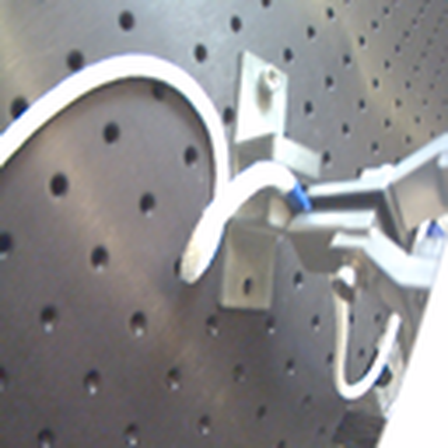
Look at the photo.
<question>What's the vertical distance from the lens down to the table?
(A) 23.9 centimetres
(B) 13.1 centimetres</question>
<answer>B</answer>
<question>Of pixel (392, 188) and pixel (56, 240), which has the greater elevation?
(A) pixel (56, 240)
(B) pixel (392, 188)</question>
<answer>B</answer>
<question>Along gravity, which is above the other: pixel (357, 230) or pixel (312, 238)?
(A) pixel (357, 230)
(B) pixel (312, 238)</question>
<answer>A</answer>
